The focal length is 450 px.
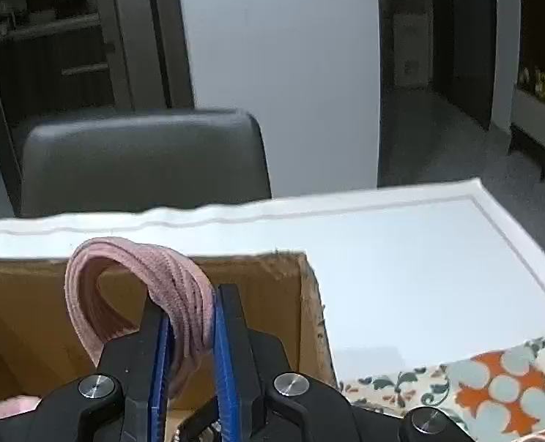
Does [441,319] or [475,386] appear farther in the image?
[441,319]

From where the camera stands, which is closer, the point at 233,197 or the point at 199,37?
the point at 233,197

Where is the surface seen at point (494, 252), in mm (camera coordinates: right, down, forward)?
(259, 41, 478)

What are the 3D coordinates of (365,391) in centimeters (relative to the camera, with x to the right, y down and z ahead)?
(7.9, 13.7, 34.3)

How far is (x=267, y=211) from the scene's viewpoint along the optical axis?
1.913ft

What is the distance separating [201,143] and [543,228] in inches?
68.06

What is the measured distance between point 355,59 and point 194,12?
0.508 m

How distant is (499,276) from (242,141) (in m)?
0.369

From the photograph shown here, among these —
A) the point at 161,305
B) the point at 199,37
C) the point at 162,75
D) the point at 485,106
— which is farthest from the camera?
the point at 485,106

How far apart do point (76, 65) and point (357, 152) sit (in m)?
2.479

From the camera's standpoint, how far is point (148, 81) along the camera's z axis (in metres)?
1.438

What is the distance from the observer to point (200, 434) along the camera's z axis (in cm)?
21.7

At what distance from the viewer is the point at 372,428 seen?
0.258 ft

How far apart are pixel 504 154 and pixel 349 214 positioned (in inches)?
87.66

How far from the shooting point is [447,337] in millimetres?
382

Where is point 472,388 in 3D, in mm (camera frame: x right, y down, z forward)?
(170, 139, 331)

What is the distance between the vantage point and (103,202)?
61.8 centimetres

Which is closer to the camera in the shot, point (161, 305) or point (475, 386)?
point (161, 305)

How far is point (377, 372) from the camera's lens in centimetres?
35.9

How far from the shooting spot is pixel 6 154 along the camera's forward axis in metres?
1.484

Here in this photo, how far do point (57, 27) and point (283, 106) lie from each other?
2.440 meters

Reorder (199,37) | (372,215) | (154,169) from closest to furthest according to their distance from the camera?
(372,215) → (154,169) → (199,37)

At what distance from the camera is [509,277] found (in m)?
0.441
